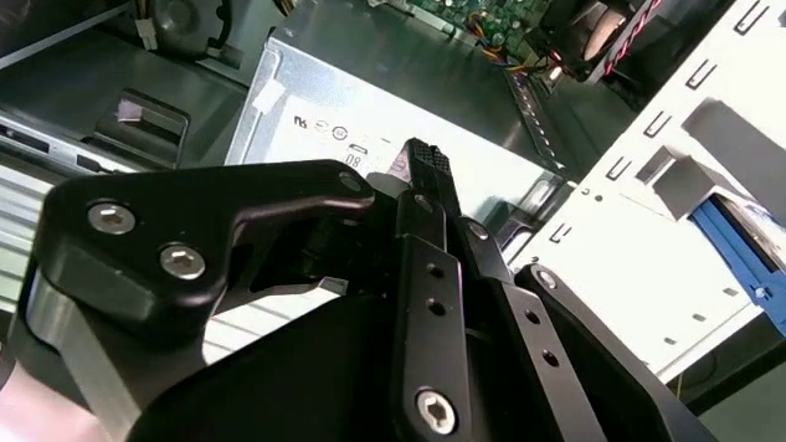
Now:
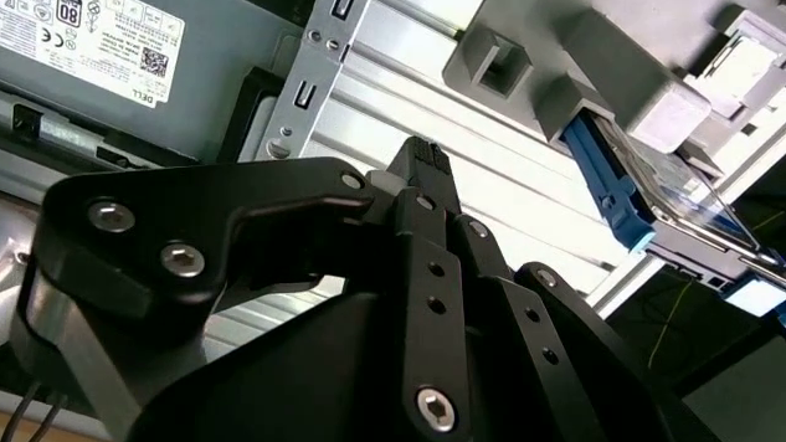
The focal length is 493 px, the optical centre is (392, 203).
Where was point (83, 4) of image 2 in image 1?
[369, 153]
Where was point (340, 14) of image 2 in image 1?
[612, 176]
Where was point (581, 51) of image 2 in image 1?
[716, 144]
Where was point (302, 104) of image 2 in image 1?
[555, 240]
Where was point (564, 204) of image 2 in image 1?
[667, 264]
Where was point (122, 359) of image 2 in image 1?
on the gripper
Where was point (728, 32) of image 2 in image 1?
out of view
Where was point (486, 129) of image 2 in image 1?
hidden
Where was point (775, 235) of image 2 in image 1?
out of view
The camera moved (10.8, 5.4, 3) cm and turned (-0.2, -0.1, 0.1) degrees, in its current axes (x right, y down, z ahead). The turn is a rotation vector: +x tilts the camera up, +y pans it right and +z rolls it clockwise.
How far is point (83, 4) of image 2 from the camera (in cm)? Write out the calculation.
Same point in image 1: (369, 153)
Lens distortion: small
Without the rotation = (369, 153) rotated by (0.2, 0.1, -0.1) degrees = (370, 151)
Shift in x = 370 - 83 = 287 px
Pixels from centre = 370 - 392 = -22 px
Depth = (focal length × move right - pixels from centre × move ahead) / shift = (493 × 10.8 - (-22) × 3) / 287 = (5324.4 - (-66)) / 287 = 5390.4 / 287 = 18.8 cm
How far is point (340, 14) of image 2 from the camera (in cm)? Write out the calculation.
Same point in image 1: (612, 176)
Lens distortion: small
Without the rotation = (612, 176) rotated by (0.2, 0.1, -0.1) degrees = (613, 174)
Shift in x = 613 - 340 = 273 px
Pixels from centre = 613 - 392 = 221 px
Depth = (focal length × move right - pixels from centre × move ahead) / shift = (493 × 10.8 - 221 × 3) / 273 = (5324.4 - 663) / 273 = 4661.4 / 273 = 17.1 cm
